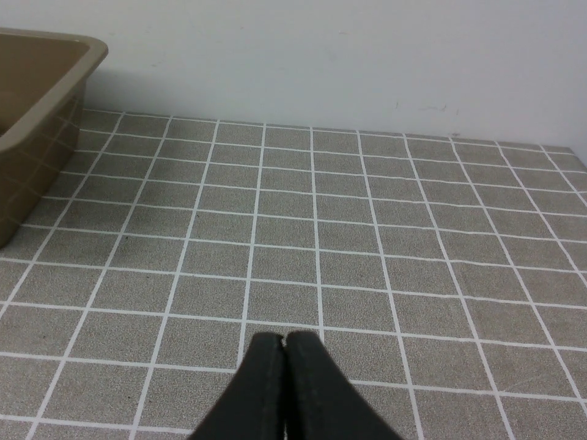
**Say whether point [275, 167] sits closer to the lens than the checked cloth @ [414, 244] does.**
no

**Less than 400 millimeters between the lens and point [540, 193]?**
no

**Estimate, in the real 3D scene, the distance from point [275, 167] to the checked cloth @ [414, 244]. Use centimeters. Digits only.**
15.5

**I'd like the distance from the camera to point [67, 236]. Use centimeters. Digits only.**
40.2

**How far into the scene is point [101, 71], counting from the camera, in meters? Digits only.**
0.555

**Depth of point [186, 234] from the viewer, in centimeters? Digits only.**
41.7

